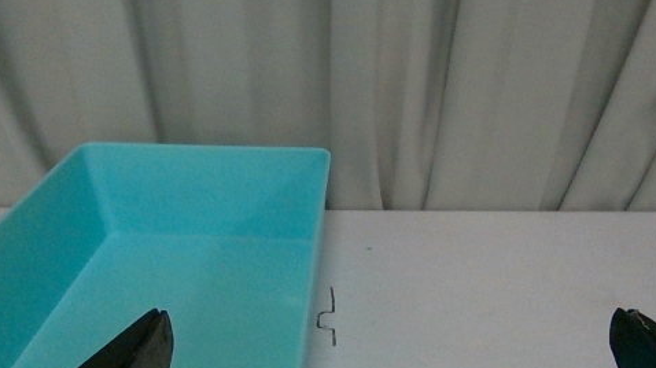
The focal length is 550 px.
**Question:** How far are the gripper fingertips from the small dark squiggle seen at (334, 335) in inches?
**Answer:** Distance from the claw tips to the small dark squiggle seen at (334, 335) is estimated at 14.3 inches.

